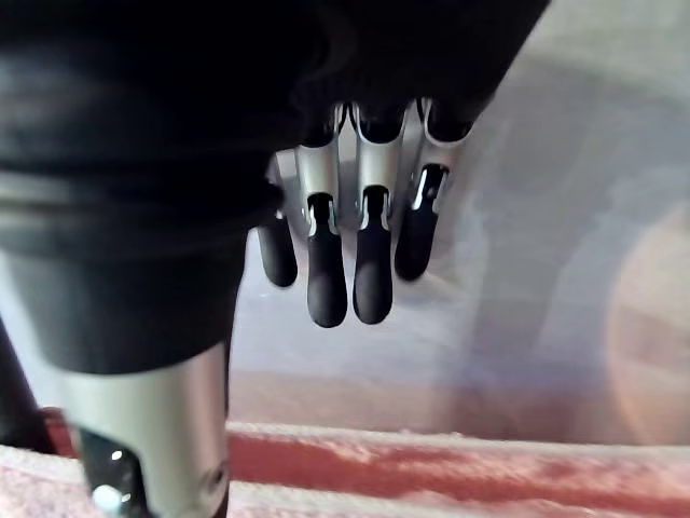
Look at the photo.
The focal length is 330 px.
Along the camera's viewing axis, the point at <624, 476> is 131 mm out.
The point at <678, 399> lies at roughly 154 mm from the camera.
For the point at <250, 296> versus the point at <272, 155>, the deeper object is the point at <250, 296>.
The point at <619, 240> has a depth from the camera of 133 mm.
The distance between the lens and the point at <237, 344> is 169 mm.
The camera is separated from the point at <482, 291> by 146 mm.
